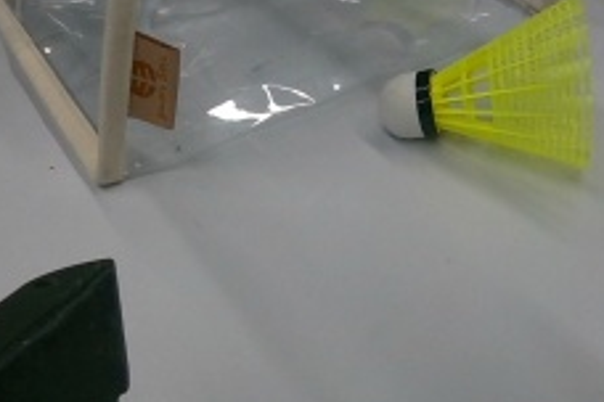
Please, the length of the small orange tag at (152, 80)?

about 31 mm

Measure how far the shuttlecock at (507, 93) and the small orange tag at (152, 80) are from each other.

about 128 mm

